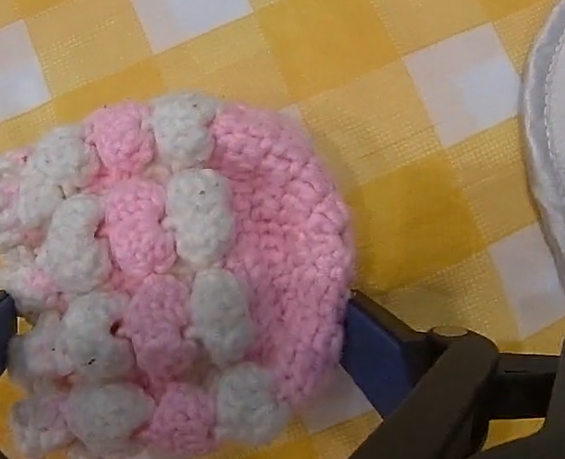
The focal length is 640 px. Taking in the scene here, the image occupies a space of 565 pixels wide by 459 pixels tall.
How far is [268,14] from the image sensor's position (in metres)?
0.162

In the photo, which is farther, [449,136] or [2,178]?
[449,136]

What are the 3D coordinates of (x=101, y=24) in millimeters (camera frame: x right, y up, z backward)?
(-49, 56, -162)

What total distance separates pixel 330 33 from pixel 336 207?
2.20 inches

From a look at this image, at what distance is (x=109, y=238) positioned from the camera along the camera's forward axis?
4.85 inches

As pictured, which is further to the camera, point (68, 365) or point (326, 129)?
point (326, 129)

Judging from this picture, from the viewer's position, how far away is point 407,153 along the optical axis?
15.9cm

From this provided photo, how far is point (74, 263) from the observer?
0.394 ft

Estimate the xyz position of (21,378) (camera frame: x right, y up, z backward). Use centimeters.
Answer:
(-5.3, -3.2, -12.3)

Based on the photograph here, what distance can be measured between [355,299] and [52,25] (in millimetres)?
111

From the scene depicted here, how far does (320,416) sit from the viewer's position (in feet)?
0.512

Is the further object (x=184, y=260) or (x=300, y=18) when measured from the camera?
(x=300, y=18)

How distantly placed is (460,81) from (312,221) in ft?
0.207

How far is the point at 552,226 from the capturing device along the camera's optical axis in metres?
0.157

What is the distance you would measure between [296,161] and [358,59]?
0.151 ft

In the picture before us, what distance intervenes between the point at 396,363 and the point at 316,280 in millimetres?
26

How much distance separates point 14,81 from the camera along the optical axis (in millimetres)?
161

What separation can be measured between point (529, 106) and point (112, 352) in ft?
0.394

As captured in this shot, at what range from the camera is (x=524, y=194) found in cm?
15.9

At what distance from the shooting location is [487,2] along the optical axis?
16.1 cm

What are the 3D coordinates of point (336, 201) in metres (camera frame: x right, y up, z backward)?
(0.011, 0.006, -0.131)
